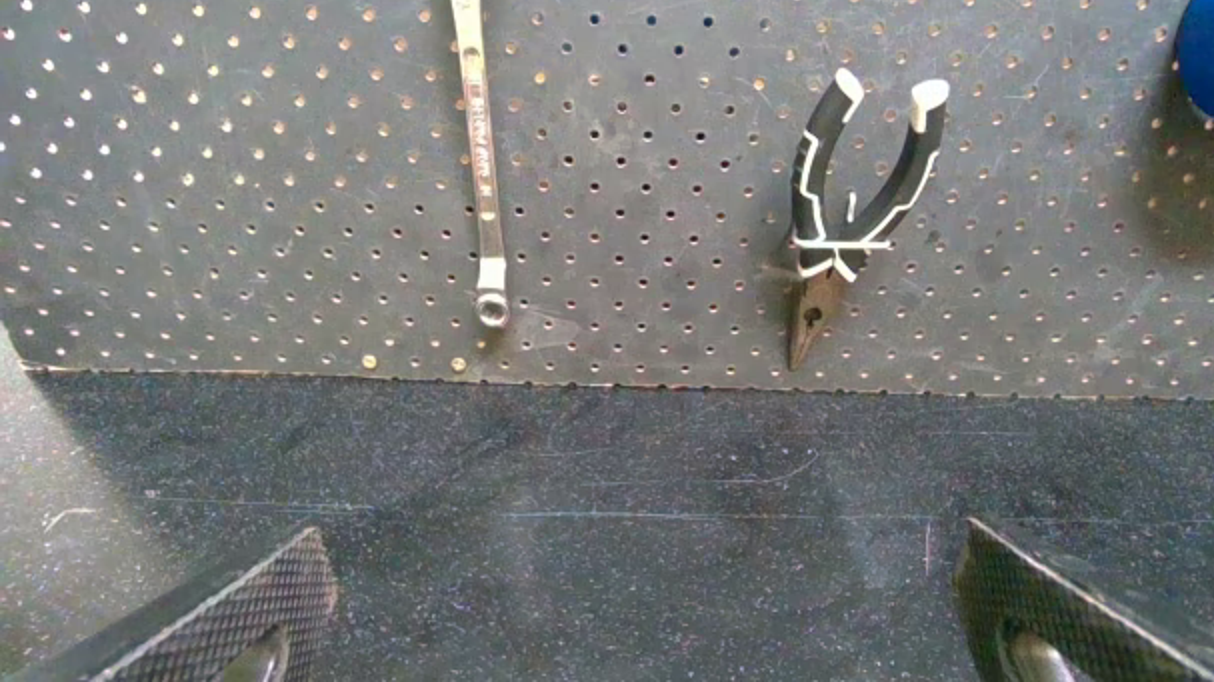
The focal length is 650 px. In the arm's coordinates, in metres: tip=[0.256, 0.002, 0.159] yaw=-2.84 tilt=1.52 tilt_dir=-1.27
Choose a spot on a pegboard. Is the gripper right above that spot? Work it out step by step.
Pegboard: pixel (237, 223)
Spot straight below the gripper: below the image
Error right in the image ≈ -0.217 m
Error up in the image ≈ 0.240 m
Image right, in the arm's axes = (cos(yaw), sin(yaw)) = (cos(-2.84), sin(-2.84)) = (-0.955, -0.297)
Image up, in the arm's axes = (-sin(yaw), cos(yaw)) = (0.297, -0.955)
Move = error right × image right + error up × image up = -0.217 × (-0.955, -0.297) + 0.240 × (0.297, -0.955) = (0.279, -0.165) m
Goal = tip + move = (0.256, 0.002) + (0.279, -0.165) = (0.535, -0.163) m
Length of the move = √(0.279² + (-0.165)²) = 0.324 m
Lined up (within 0.02 m)? 0.324 ≥ 0.02, so no
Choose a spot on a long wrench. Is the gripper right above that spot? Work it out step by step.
Long wrench: pixel (495, 263)
Spot straight below the gripper: below the image
Error right in the image ≈ -0.080 m
Error up in the image ≈ 0.238 m
Image right, in the arm's axes = (cos(yaw), sin(yaw)) = (cos(-2.84), sin(-2.84)) = (-0.955, -0.297)
Image up, in the arm's axes = (-sin(yaw), cos(yaw)) = (0.297, -0.955)
Move = error right × image right + error up × image up = -0.080 × (-0.955, -0.297) + 0.238 × (0.297, -0.955) = (0.147, -0.204) m
Goal = tip + move = (0.256, 0.002) + (0.147, -0.204) = (0.403, -0.202) m
Length of the move = √(0.147² + (-0.204)²) = 0.251 m
Lined up (within 0.02 m)? 0.251 ≥ 0.02, so no
